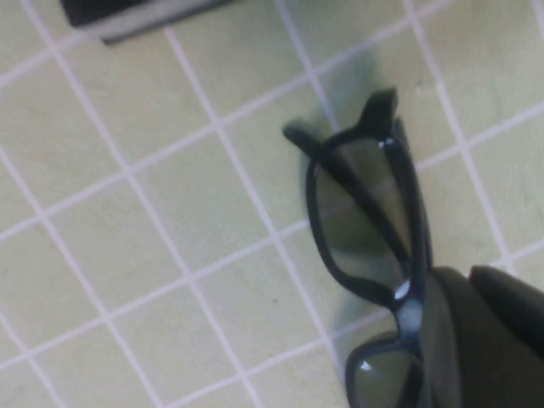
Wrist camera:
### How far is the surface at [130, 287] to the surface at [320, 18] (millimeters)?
124 mm

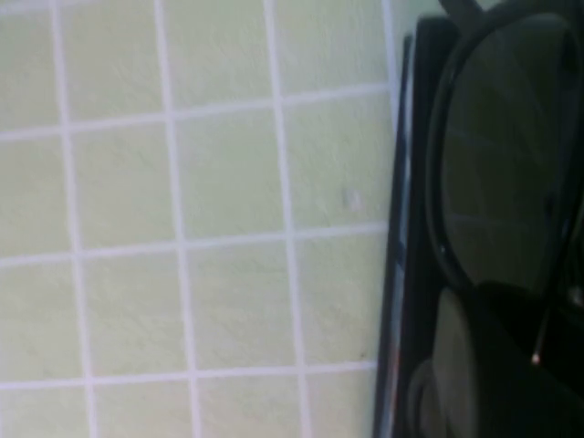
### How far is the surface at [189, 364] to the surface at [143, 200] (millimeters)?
71 mm

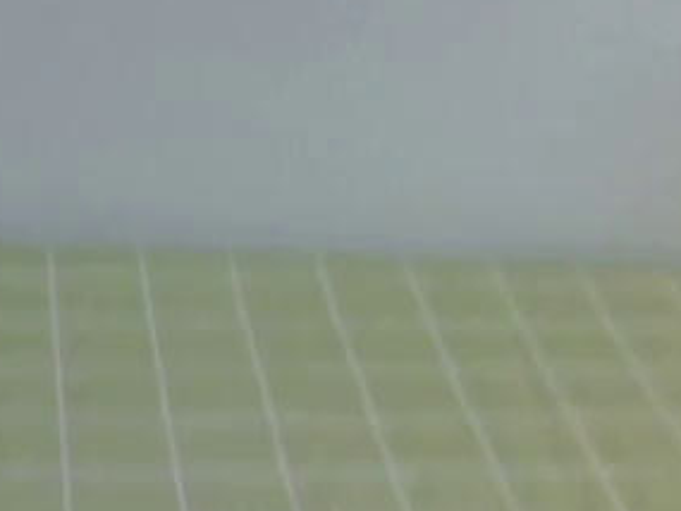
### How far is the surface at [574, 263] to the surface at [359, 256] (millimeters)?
127 mm

